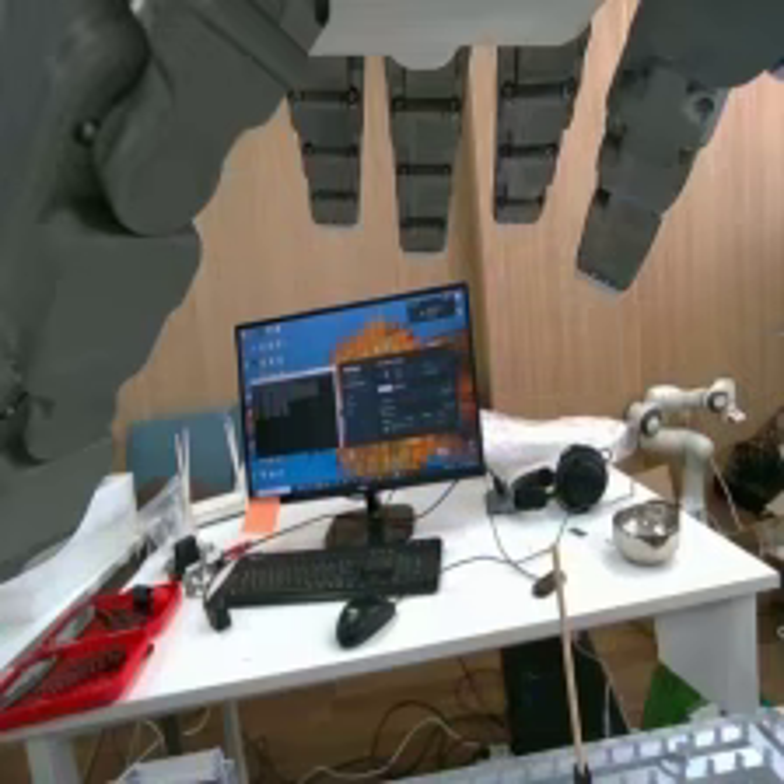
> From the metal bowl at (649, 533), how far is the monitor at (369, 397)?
59.1cm
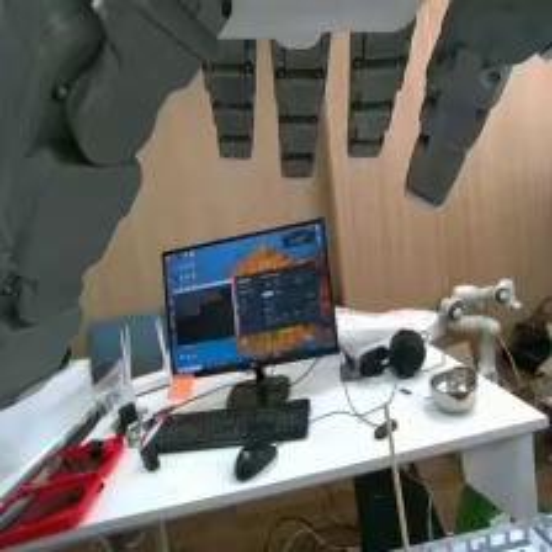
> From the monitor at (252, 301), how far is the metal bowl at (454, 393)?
60.0cm
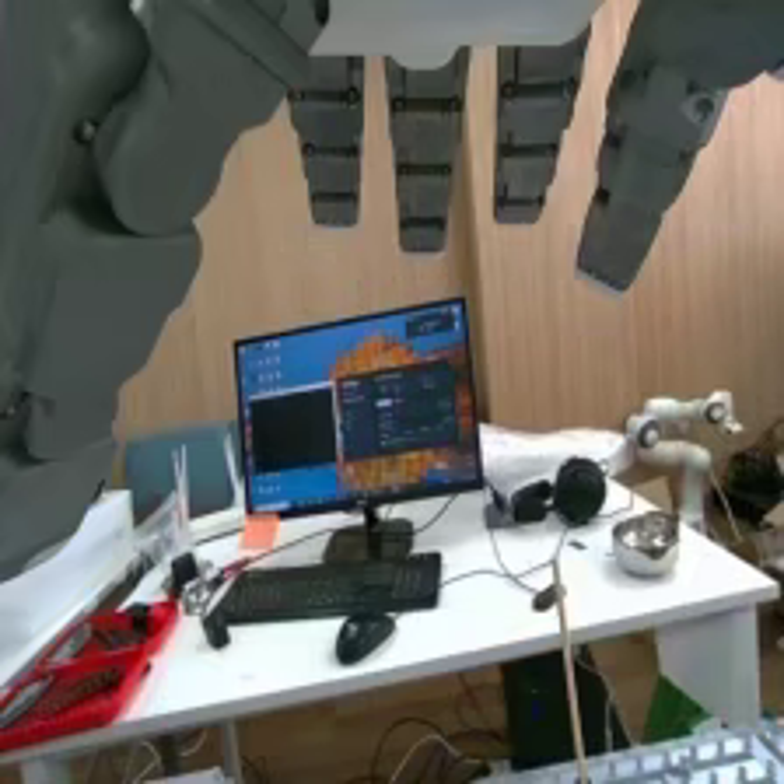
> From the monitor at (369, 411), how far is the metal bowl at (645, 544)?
58.3cm
